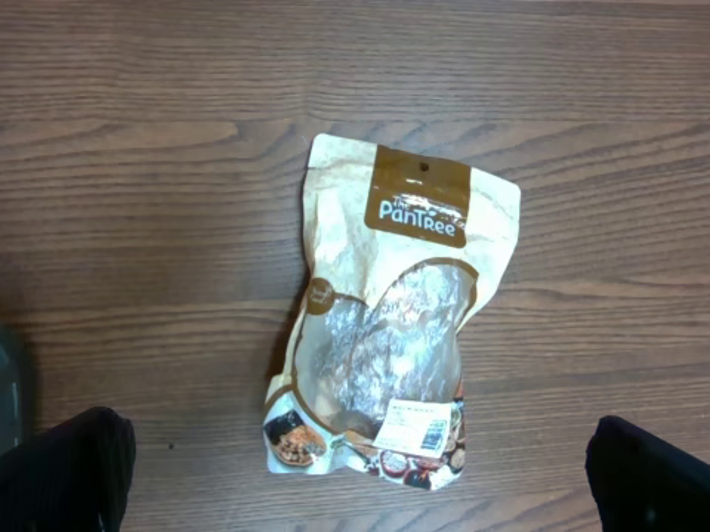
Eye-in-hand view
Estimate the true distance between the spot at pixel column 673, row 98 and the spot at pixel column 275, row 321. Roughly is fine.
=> 35 centimetres.
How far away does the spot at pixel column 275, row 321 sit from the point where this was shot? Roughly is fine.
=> 33 centimetres.
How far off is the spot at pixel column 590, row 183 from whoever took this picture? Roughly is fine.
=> 37 centimetres.
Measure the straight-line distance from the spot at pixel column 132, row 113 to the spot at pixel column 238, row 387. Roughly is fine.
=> 20 centimetres.
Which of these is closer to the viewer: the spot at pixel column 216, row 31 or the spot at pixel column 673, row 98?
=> The spot at pixel column 216, row 31.
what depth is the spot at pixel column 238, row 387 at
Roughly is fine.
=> 33 centimetres.
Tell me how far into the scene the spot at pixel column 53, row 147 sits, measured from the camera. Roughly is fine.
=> 31 centimetres.
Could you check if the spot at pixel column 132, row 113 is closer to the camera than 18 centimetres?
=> No.
